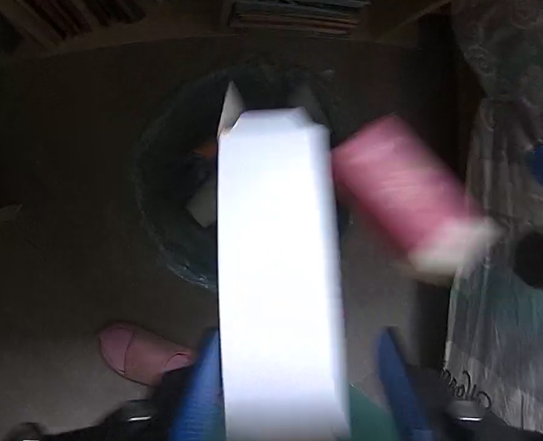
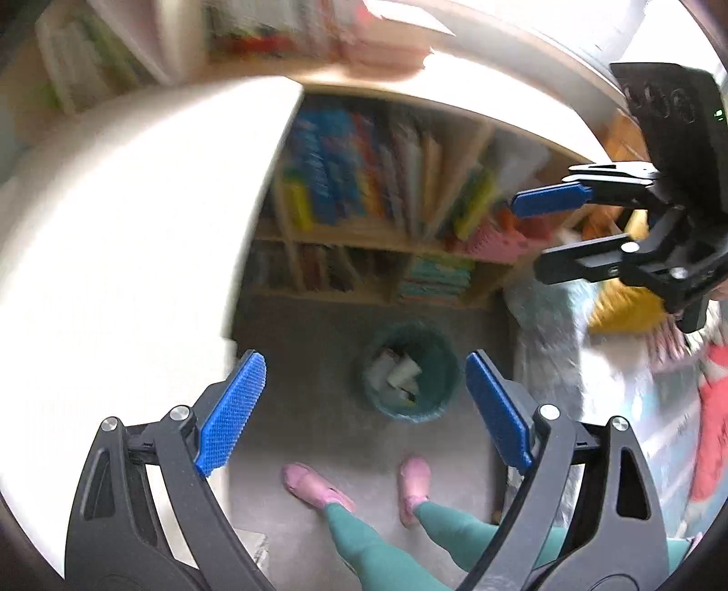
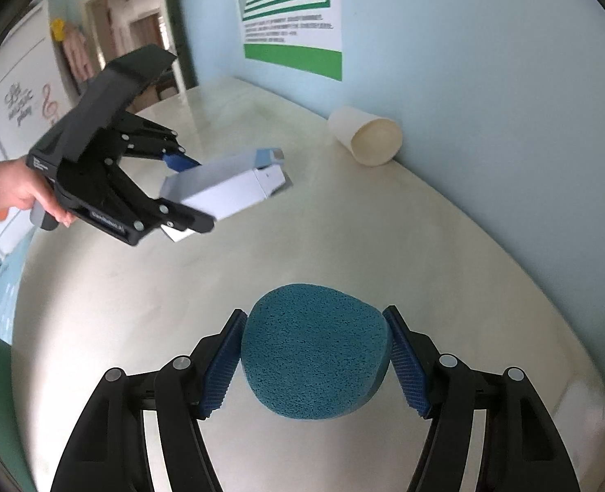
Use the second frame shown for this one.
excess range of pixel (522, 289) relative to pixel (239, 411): 65.0 centimeters
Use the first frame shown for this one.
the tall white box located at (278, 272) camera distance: 12.9 centimeters
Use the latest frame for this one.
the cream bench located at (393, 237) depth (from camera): 25.2 centimeters
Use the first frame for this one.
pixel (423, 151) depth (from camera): 69.7 centimeters
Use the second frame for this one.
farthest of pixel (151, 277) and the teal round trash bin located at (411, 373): the teal round trash bin located at (411, 373)
